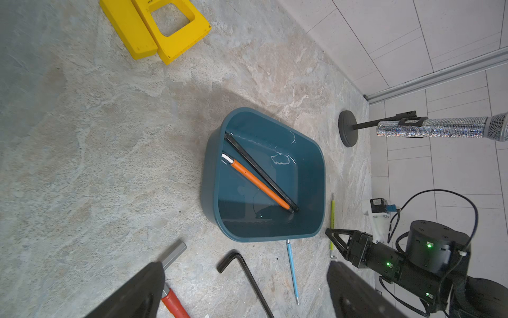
### Tell me the sideways distance I'd have to cover to line up with the small yellow slab at (122,14). Give it in centimetres. Reply in plain English.
It comes to 13.9 cm to the left.

### Estimate how much forward motion is left before the fingertips draw level with the small yellow slab at (122,14). Give it in centimetres. Reply in plain English.
Looks like 18.7 cm.

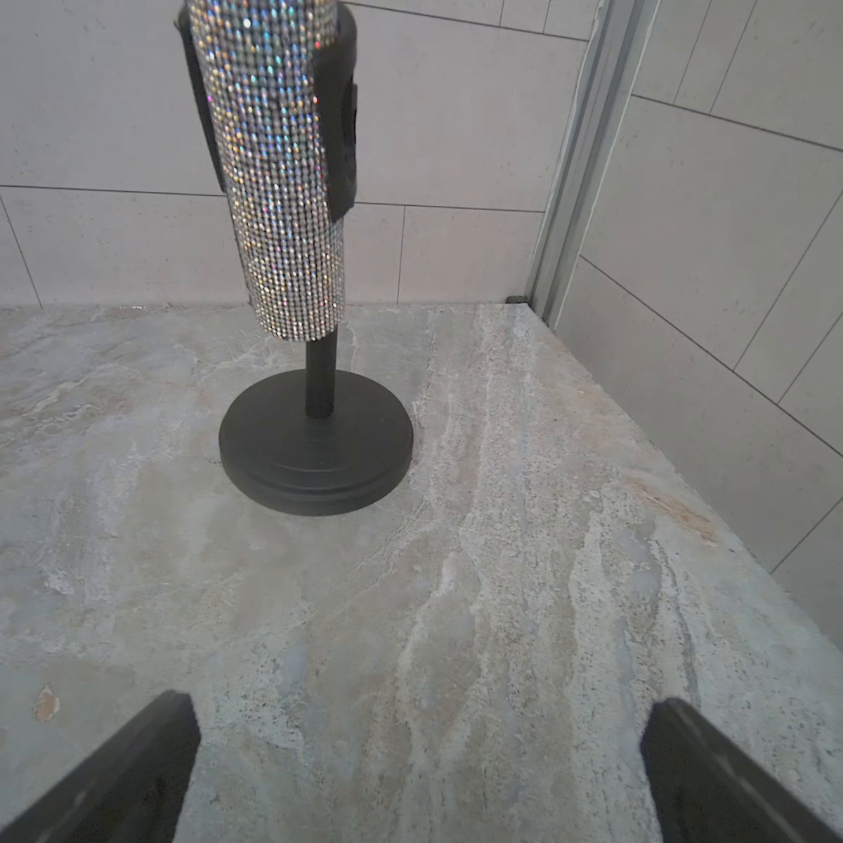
### Tell me the sideways distance I'd have to cover to line up with the black round stand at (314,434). Give it in centimetres. Reply in plain English.
It comes to 6.4 cm to the left.

### Estimate how much forward motion is left before the fingertips draw level with the black round stand. Give it in centimetres. Reply in plain English.
Looks like 18.7 cm.

